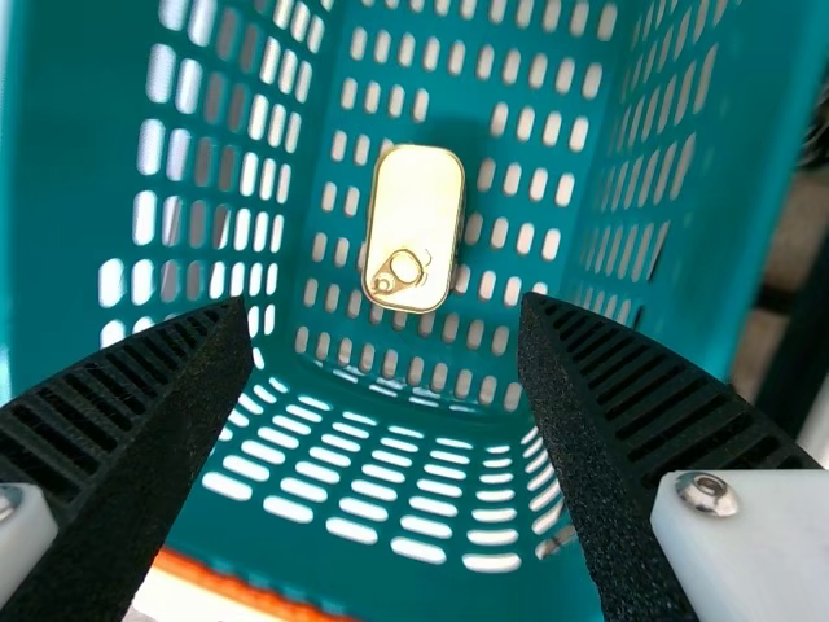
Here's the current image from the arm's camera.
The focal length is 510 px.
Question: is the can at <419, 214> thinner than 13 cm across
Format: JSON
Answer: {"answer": true}

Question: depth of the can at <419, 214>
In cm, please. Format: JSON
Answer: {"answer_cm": 31.5}

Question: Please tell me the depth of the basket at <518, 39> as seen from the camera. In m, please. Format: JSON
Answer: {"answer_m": 0.339}

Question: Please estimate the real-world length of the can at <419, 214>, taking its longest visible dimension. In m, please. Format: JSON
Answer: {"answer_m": 0.104}

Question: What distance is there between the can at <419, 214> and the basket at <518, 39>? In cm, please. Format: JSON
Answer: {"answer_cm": 14.2}

